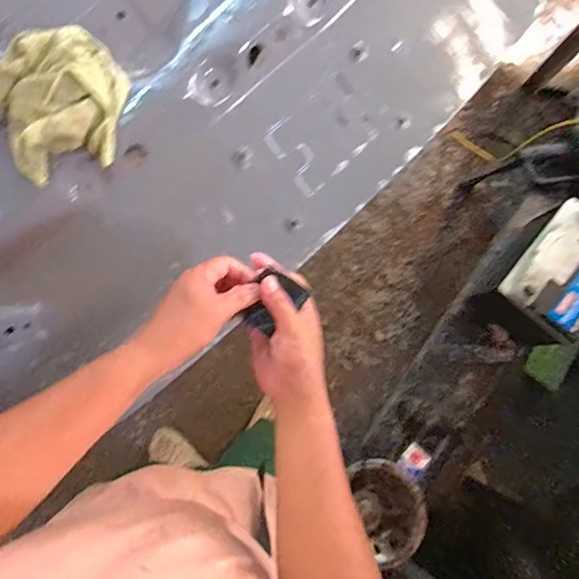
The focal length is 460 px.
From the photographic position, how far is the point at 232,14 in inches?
21.23

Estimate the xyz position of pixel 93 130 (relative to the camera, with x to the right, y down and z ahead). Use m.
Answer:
(-0.212, -0.172, 0.481)

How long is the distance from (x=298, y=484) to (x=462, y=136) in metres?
1.585

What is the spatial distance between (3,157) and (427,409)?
0.978 m

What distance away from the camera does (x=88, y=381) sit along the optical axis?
1.367 feet

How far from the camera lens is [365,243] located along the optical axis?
162.4 cm

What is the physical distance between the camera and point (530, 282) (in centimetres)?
94.6

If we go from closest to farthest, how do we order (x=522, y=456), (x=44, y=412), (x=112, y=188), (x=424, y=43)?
(x=44, y=412)
(x=112, y=188)
(x=424, y=43)
(x=522, y=456)

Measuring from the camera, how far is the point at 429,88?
687 millimetres

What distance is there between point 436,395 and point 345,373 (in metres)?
0.459

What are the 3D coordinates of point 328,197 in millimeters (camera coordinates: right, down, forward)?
(55, -131, 653)

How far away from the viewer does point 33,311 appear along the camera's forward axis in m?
0.548

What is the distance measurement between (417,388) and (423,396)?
2.3 centimetres

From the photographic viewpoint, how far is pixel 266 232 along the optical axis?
0.621 metres

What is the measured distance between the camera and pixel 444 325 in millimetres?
1144

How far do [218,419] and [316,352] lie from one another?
3.281 ft

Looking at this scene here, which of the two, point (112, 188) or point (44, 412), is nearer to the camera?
point (44, 412)

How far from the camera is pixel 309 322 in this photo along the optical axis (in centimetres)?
49.6

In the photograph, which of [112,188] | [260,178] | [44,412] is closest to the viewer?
[44,412]

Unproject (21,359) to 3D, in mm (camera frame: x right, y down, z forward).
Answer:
(-332, 87, 559)

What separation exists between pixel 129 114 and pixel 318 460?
430 millimetres

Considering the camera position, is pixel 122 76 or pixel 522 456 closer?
pixel 122 76
